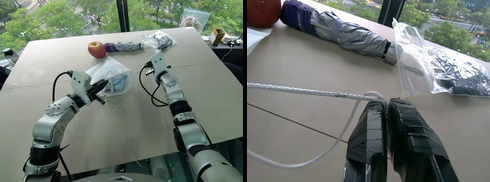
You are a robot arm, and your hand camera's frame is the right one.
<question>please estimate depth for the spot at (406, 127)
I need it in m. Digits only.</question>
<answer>0.065</answer>
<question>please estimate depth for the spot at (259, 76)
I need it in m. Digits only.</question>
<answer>0.198</answer>
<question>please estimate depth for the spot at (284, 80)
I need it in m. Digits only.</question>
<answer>0.200</answer>
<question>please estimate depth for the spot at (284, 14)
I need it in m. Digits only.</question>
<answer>0.281</answer>
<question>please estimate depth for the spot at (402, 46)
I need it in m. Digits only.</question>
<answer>0.269</answer>
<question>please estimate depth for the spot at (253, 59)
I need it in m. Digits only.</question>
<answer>0.221</answer>
